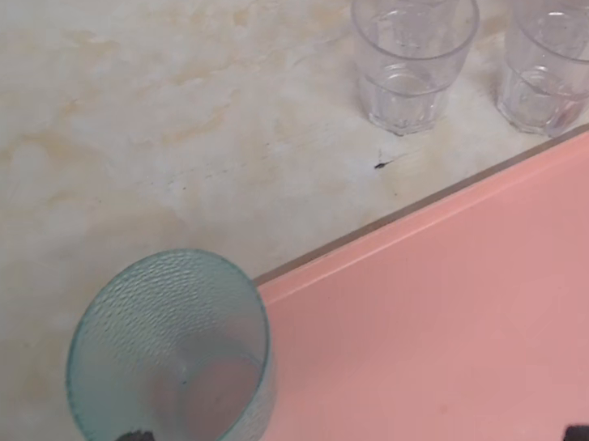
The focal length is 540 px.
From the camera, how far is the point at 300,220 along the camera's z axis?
1.243 ft

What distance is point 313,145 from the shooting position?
1.323 ft

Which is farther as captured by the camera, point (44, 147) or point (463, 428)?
point (44, 147)

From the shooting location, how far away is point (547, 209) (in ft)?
1.186

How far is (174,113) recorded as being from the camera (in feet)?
1.396

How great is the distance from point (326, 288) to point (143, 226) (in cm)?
13.2

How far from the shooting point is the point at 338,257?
357 mm

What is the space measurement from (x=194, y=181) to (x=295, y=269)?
3.83 inches

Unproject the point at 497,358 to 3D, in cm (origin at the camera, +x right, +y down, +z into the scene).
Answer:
(12.3, 7.6, 32.6)

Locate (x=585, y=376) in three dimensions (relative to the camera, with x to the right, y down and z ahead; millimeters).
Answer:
(173, 85, 317)

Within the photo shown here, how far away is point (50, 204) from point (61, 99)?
8.8 centimetres

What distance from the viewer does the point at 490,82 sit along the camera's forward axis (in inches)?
16.36

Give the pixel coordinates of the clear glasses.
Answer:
(413,46)

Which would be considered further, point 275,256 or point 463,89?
point 463,89

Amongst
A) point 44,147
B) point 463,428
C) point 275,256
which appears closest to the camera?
point 463,428

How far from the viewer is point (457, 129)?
399mm

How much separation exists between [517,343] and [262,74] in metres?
0.266

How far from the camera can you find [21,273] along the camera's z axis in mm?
380
